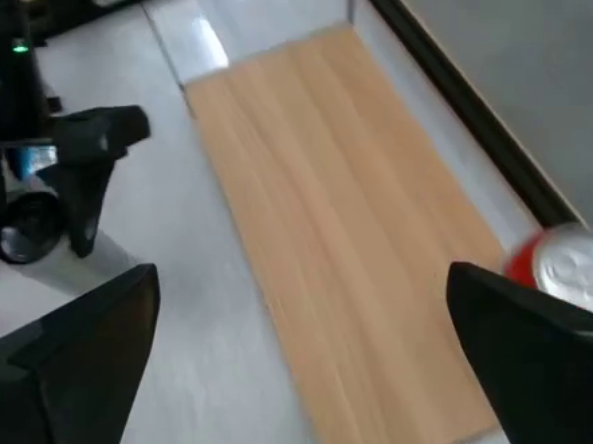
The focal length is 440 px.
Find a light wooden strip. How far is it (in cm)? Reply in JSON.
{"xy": [358, 219], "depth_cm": 38.7}
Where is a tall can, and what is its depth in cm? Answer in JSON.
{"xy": [578, 263], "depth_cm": 22.7}
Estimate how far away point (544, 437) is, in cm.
7.7
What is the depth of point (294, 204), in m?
0.400
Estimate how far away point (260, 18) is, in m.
0.573
